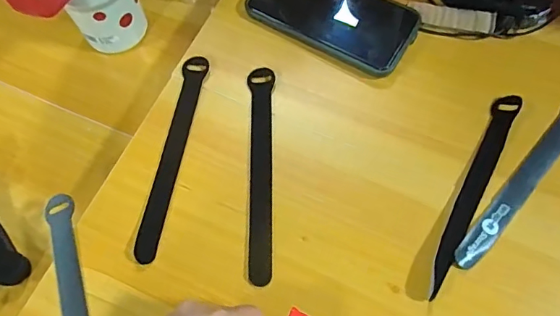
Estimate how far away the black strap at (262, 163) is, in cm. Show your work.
Endpoints: (260, 67), (260, 286)
Physical span ≈ 18.8 cm
Span in pixels = 286 − 67 = 219 px
Focal length ≈ 460 px
Depth = focal length × physical span / span in pixels = 460 × 18.8 / 219 = 39.5 cm
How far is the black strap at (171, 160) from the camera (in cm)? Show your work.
Endpoints: (198, 56), (140, 264)
Physical span ≈ 19.0 cm
Span in pixels = √((198 − 140)² + (264 − 56)²) = 216 px
Depth = focal length × physical span / span in pixels = 460 × 19.0 / 216 = 40.5 cm
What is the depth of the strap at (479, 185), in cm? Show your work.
Endpoints: (516, 95), (429, 300)
Physical span ≈ 18.2 cm
Span in pixels = √((516 − 429)² + (300 − 95)²) = 223 px
Depth = focal length × physical span / span in pixels = 460 × 18.2 / 223 = 37.5 cm
